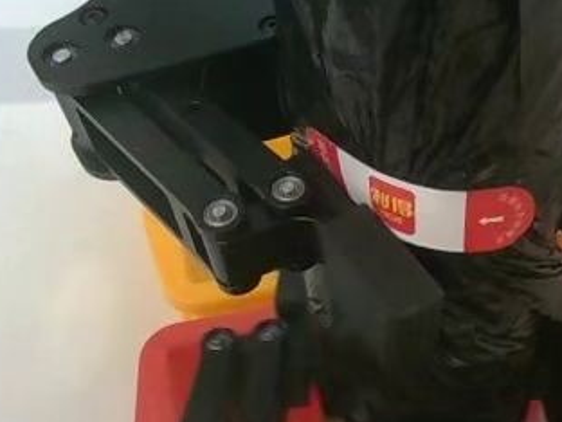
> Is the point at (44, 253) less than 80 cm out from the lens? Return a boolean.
true
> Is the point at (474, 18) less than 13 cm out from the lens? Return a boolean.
true
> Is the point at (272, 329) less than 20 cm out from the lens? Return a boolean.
true
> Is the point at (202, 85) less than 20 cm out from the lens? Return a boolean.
true
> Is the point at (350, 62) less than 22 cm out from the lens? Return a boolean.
true
